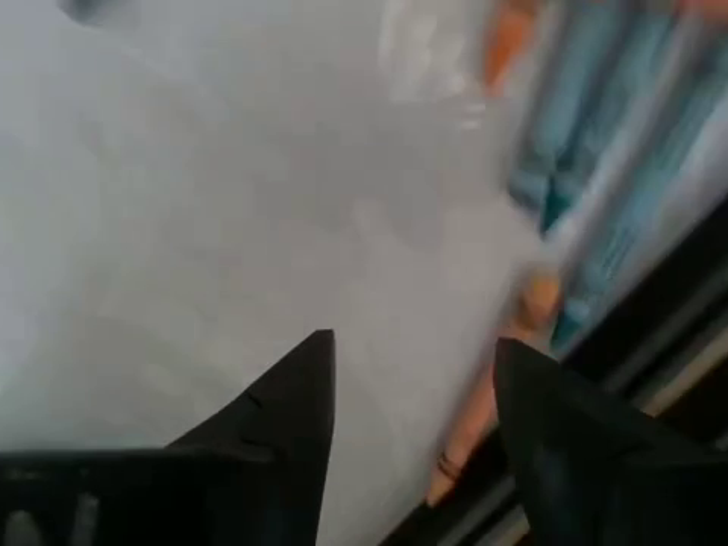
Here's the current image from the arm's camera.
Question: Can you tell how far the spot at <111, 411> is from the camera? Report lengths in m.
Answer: 0.136 metres

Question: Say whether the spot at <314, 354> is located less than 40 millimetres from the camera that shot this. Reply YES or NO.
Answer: NO

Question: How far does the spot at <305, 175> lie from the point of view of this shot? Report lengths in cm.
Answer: 11.2 centimetres

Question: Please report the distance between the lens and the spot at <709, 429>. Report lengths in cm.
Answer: 16.2 centimetres

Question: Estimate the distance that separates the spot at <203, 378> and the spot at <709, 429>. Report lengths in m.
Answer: 0.163 metres

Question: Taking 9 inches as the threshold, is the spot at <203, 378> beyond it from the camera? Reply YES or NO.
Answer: NO

